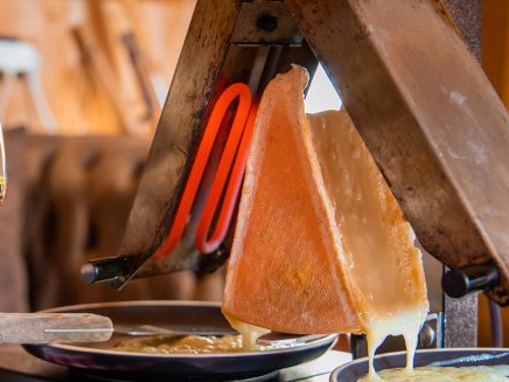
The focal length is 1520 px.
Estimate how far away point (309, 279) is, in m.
0.802
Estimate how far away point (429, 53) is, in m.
0.786
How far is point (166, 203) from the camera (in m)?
0.927
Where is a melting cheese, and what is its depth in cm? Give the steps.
Position in the image: (321, 230)
Endpoints: (270, 83), (370, 368)
Apparent size = √((370 - 270)² + (368 - 83)²) = 302 px
True size ≈ 16.2 cm
Distance from the camera = focal length × true size / apparent size = 1520 × 16.2 / 302 = 81.5 cm
